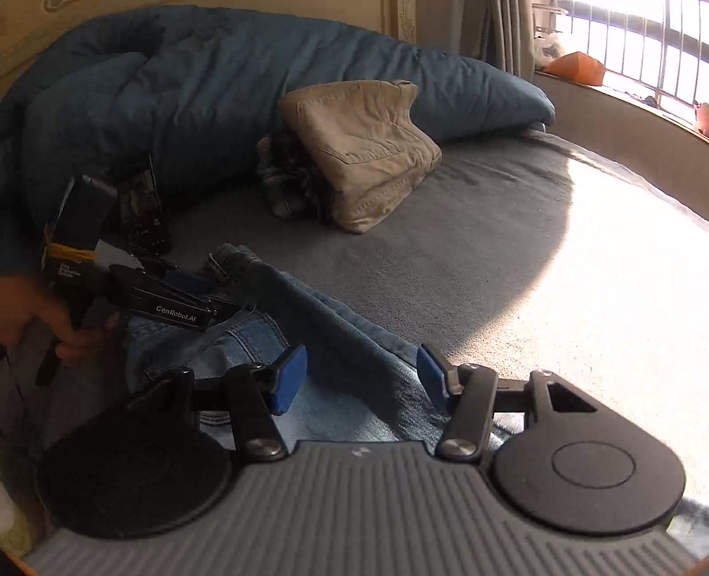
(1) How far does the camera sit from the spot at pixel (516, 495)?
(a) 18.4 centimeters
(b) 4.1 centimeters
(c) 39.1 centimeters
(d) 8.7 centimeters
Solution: b
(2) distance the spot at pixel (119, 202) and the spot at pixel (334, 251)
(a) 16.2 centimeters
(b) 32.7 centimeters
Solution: b
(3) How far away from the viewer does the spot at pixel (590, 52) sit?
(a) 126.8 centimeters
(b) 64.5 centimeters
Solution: a
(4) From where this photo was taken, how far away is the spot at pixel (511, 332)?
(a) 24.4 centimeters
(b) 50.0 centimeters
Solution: a
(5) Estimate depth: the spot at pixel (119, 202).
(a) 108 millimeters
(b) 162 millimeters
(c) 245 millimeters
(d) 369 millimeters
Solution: d
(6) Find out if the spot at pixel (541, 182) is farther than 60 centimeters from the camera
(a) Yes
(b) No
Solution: b
